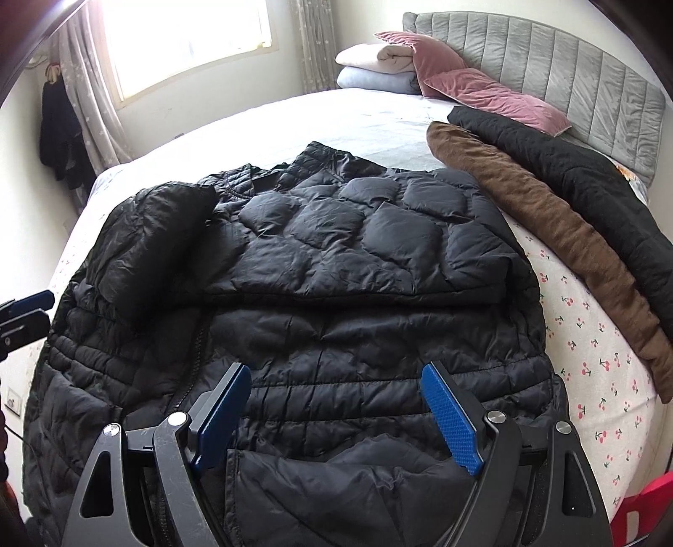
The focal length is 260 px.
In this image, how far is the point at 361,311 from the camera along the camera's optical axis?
186 millimetres

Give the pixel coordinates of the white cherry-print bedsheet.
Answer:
[589,344]

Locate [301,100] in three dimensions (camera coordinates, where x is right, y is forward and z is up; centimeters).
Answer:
(-18.1, 102.0, 96.0)

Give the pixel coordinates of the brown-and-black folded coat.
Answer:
(568, 235)

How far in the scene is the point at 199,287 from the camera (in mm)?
209

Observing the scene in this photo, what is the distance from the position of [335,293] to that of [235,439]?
12.3cm

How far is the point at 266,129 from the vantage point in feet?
2.179

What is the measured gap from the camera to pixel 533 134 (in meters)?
0.273

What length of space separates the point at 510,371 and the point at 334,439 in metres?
0.128

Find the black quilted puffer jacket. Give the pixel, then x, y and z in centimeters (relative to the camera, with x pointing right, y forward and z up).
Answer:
(319,269), at (-1.5, 20.1, 1.9)

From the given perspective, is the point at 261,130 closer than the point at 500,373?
No

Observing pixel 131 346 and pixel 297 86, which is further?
pixel 297 86

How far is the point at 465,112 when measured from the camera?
383 mm

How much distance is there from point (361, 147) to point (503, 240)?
15.31 inches

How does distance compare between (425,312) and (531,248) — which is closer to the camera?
(425,312)

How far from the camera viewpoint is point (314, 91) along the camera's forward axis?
1834 mm

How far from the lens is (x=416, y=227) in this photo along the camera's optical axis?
0.210 meters

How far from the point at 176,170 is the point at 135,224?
0.494m

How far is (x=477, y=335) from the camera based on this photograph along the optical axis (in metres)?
0.167

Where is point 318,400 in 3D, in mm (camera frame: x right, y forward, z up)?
(-13, 154, -68)
